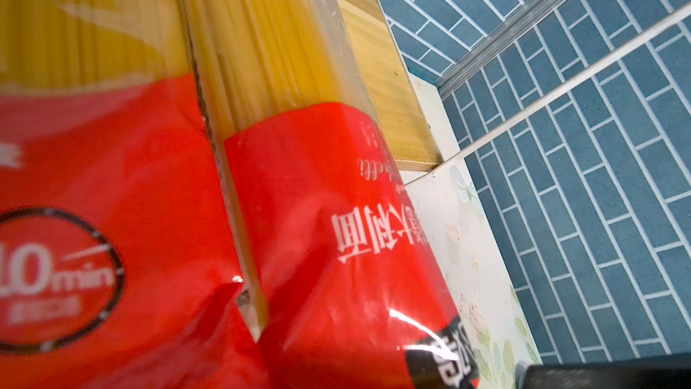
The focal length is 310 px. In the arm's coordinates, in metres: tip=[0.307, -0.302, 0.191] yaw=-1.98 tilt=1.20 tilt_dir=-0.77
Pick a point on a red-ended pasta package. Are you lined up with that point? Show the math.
Red-ended pasta package: pixel (41, 329)
Spot straight below the gripper: (372, 384)
Error right in the picture ≈ -0.078 m
Error up in the picture ≈ 0.003 m
Picture right, in the arm's axes = (cos(yaw), sin(yaw)) = (cos(-1.98), sin(-1.98)) = (-0.398, -0.917)
Picture up, in the arm's axes = (-sin(yaw), cos(yaw)) = (0.917, -0.398)
Move = error right × picture right + error up × picture up = -0.078 × (-0.398, -0.917) + 0.003 × (0.917, -0.398) = (0.034, 0.070) m
Goal = tip + move = (0.307, -0.302) + (0.034, 0.070) = (0.341, -0.232) m
Distance to move = √(0.034² + 0.070²) = 0.078 m
Lined up (within 0.02 m)? 0.078 ≥ 0.02, so no
